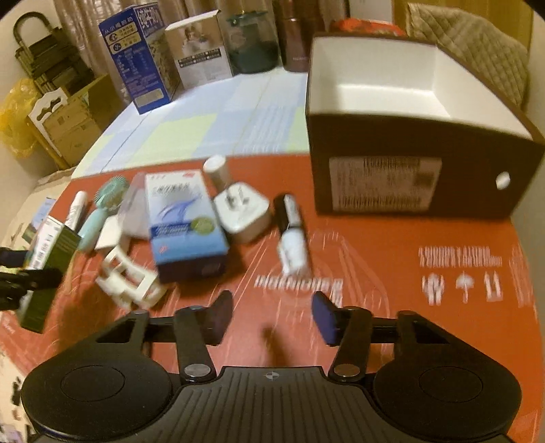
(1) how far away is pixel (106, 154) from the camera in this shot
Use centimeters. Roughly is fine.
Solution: 46 cm
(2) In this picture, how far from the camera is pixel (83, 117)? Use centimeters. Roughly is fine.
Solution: 89 cm
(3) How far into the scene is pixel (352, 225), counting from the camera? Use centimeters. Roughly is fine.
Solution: 25 cm
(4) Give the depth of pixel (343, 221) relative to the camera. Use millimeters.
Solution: 255 mm
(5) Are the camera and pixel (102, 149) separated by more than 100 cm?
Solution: no
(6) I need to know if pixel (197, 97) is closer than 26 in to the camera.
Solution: yes
